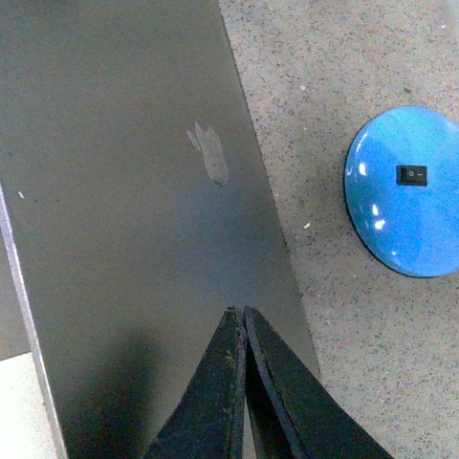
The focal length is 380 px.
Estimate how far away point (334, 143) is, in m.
0.301
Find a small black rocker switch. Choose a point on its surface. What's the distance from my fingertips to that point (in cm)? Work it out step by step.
Where the fingertips would meet: at (230, 319), depth ≈ 10.0 cm
Small black rocker switch: at (412, 175), depth ≈ 27.6 cm
Forward = object depth - fingertip depth = 27.6 - 10.0 = 17.6 cm
Right of the fingertips ≈ 14.7 cm
Down from the fingertips ≈ -6.5 cm
Straight-line distance = √(forward² + right² + down²) = √(17.6² + 14.7² + (-6.5)²) = 23.8 cm
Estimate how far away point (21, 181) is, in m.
0.089
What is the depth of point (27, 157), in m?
0.092
